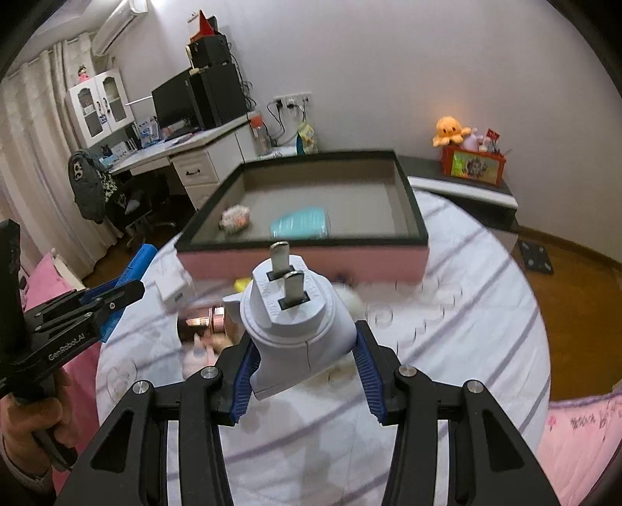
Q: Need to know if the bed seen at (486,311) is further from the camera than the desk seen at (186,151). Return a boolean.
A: False
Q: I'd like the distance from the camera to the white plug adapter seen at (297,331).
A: Relative to the camera, the white plug adapter seen at (297,331) sits at a depth of 3.2 inches.
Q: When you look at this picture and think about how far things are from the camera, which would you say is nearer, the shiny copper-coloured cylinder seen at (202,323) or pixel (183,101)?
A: Comparing the shiny copper-coloured cylinder seen at (202,323) and pixel (183,101), the smaller distance from the camera belongs to the shiny copper-coloured cylinder seen at (202,323).
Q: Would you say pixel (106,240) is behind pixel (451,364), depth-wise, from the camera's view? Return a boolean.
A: True
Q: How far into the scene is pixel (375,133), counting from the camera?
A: The estimated depth of pixel (375,133) from the camera is 46.1 inches.
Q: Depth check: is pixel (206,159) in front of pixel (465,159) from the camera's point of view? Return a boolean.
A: False
